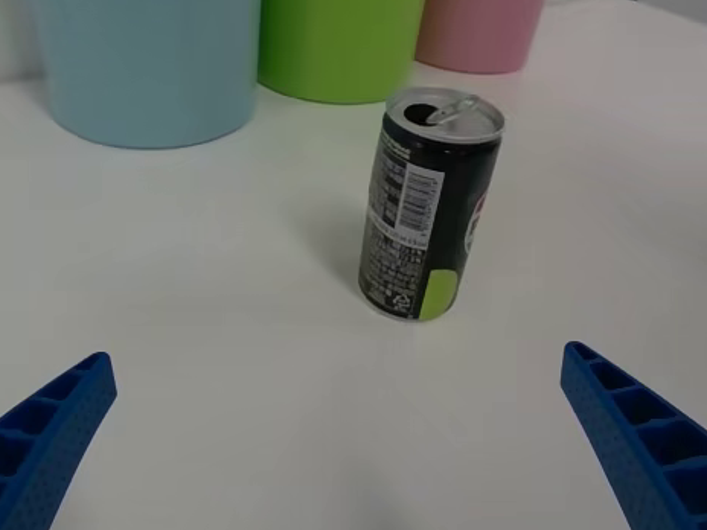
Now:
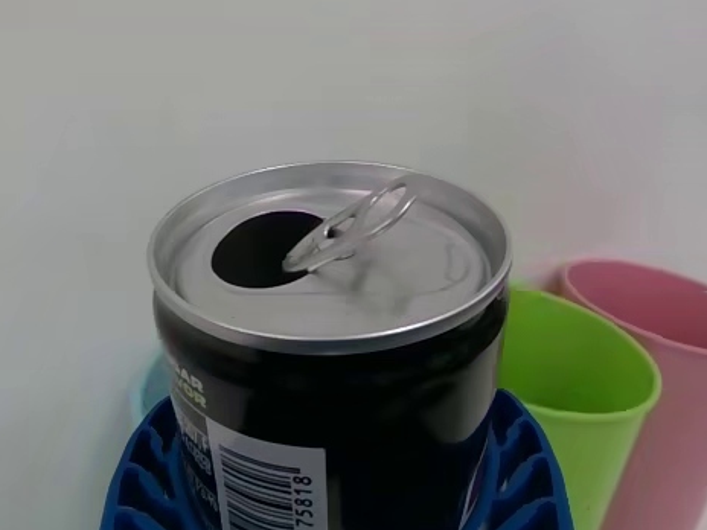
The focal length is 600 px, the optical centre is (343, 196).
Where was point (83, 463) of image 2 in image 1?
out of view
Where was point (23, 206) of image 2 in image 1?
out of view
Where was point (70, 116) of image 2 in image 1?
out of view
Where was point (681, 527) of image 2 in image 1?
[520, 11]
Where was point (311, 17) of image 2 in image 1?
out of view
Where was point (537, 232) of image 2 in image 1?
out of view
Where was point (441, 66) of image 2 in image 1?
out of view
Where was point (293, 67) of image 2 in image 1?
out of view
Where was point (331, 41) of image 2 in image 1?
out of view
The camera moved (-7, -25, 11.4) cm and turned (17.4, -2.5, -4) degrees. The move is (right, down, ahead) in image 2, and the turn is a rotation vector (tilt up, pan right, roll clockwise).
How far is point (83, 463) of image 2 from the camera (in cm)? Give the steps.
Same point in image 1: out of view, so can't triangulate
Estimated depth ~ 33.8 cm
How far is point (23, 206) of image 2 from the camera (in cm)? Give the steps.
Same point in image 1: out of view, so can't triangulate
Estimated depth ~ 27.6 cm
